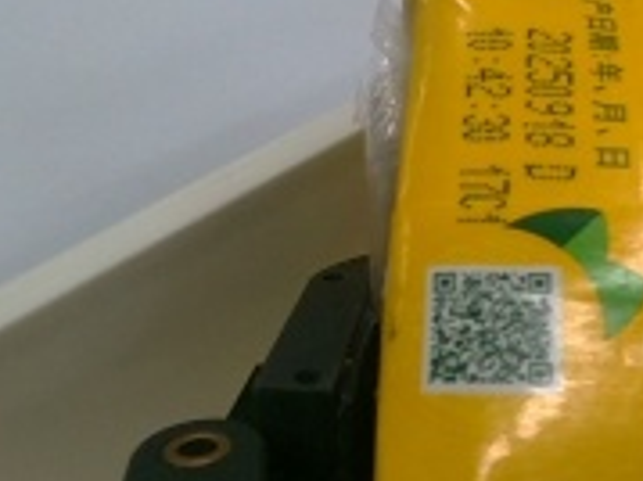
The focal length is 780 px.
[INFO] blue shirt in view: Nope.
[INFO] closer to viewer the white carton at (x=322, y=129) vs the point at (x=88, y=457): Not visible.
